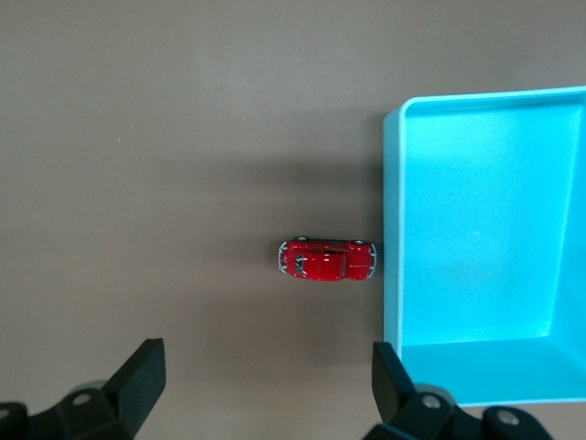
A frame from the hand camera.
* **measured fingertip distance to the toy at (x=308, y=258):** 24 centimetres
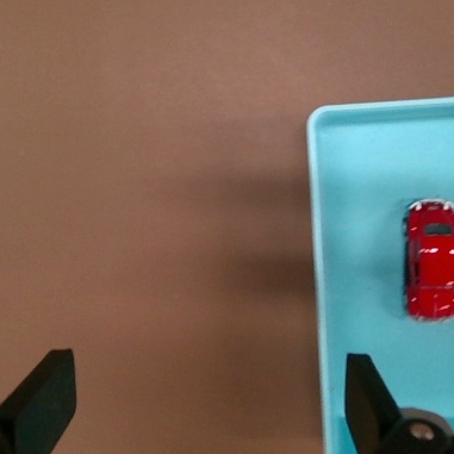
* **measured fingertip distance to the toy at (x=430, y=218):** 30 centimetres
